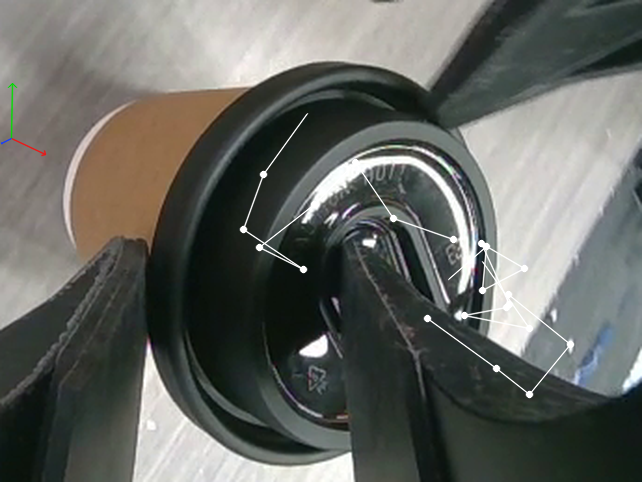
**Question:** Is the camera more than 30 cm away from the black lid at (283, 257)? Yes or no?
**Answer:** no

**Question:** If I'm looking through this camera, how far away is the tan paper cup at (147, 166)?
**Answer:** About 15 cm from the camera.

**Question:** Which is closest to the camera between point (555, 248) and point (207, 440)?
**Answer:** Should be point (207, 440).

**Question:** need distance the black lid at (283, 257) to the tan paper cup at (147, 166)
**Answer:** Roughly 4 cm.

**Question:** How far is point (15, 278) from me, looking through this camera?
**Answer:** Looks like 21 cm.

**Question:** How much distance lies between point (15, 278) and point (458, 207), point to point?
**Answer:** Somewhere around 13 cm.

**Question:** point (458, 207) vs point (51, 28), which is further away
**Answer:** Point (51, 28) lies farther out.

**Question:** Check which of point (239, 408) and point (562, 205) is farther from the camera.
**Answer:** It would be point (562, 205).

